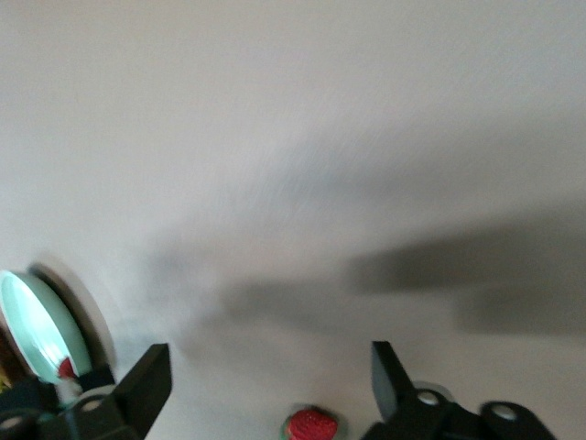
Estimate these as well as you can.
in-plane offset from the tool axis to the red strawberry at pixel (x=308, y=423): 2 cm right, then 9 cm down
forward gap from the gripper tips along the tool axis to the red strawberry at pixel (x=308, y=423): 7 cm
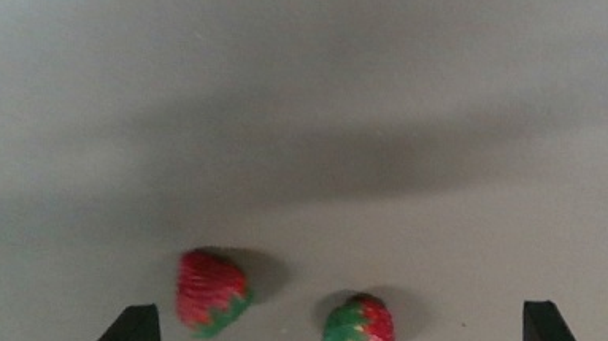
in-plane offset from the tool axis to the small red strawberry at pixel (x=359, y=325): 0 cm right, then 5 cm down
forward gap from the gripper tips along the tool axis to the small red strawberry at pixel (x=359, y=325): 10 cm
